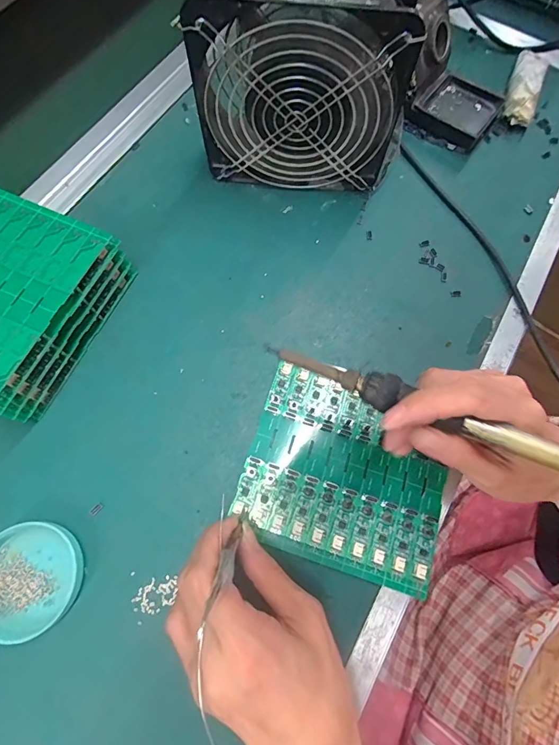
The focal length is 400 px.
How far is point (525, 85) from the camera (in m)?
0.400
